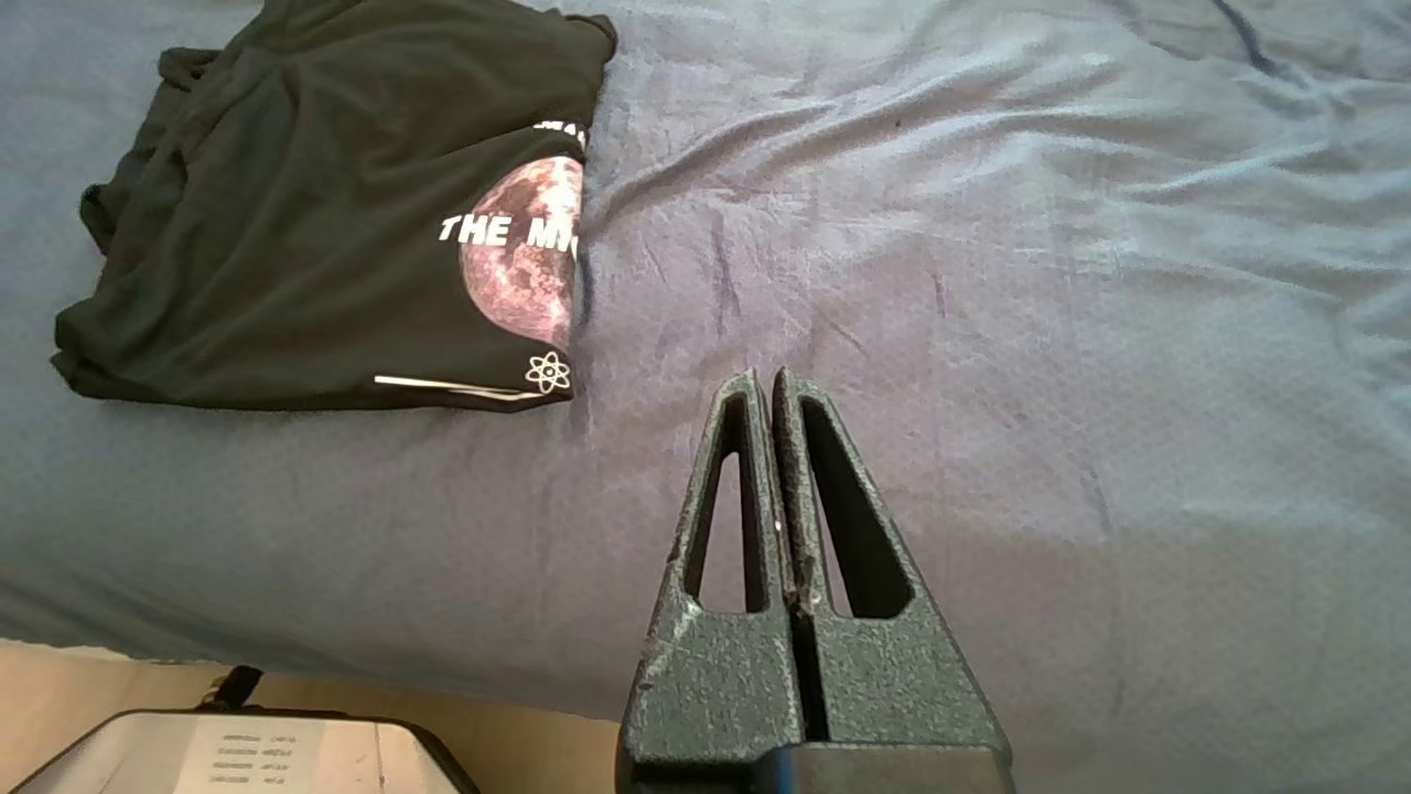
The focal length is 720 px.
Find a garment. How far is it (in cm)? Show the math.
Position in the image: (331, 218)
Endpoints: (109, 182), (577, 222)
Apparent span = sqrt((577 - 109)^2 + (222 - 182)^2) = 470 px
Actual span: about 26.2 cm
Depth = focal length * actual span / apparent span = 720 * 26.2 / 470 = 40.1 cm
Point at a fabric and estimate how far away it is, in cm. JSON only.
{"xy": [997, 207], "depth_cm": 39.1}
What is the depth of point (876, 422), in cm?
33.4
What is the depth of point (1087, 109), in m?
0.424
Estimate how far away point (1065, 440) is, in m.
0.326
